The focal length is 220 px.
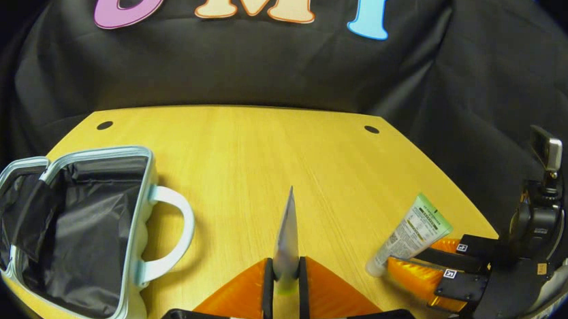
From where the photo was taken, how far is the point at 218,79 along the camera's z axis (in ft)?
1.99

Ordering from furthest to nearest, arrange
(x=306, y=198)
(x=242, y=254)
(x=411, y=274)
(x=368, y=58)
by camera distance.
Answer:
(x=368, y=58) > (x=306, y=198) > (x=242, y=254) > (x=411, y=274)

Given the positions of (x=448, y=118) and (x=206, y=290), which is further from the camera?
(x=448, y=118)

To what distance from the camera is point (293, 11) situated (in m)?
0.49

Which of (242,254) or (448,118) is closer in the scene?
(242,254)

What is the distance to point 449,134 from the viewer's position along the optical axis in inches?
29.00

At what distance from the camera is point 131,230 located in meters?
0.20

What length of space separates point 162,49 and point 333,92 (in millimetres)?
582

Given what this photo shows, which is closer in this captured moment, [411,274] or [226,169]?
[411,274]

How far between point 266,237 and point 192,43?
0.60 meters

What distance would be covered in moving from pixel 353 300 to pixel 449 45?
1.07 metres

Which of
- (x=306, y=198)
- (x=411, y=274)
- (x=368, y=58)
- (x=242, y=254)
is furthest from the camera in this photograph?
(x=368, y=58)

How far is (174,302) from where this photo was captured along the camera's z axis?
0.18 meters

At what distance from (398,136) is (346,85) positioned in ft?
0.90

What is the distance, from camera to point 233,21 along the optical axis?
48.3 centimetres

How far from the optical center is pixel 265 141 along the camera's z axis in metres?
0.52

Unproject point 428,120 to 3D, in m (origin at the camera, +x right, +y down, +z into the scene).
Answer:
(0.670, -0.222, 0.846)

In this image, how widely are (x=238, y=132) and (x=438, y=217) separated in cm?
48.5

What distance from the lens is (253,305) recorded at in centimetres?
7.7

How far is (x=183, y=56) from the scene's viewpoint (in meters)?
0.52

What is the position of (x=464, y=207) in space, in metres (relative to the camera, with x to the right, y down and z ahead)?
(0.492, 0.138, 0.428)

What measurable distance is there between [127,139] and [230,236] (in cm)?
41.9

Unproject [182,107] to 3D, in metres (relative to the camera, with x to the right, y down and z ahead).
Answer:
(-0.326, -0.196, 0.634)
